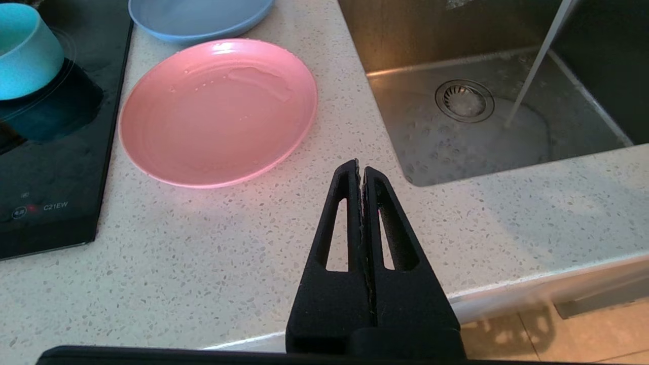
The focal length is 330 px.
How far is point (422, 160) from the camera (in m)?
0.584
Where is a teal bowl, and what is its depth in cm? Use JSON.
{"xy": [30, 46], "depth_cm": 35.9}
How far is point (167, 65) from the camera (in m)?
0.380
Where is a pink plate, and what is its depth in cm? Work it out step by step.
Position in the image: (217, 115)
Endpoints: (124, 146), (314, 80)
Size in the image = sqrt((314 - 124)^2 + (146 - 80)^2) = 201 px
Actual size: about 20.3 cm
Depth = focal length * actual size / size in the image = 330 * 20.3 / 201 = 33.3 cm
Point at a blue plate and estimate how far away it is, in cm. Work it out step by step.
Position in the image: (188, 22)
Endpoints: (135, 22), (258, 22)
Size in the image = 258 - 135 = 123 px
Actual size: about 15.8 cm
Depth = focal length * actual size / size in the image = 330 * 15.8 / 123 = 42.4 cm
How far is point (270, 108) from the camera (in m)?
0.367
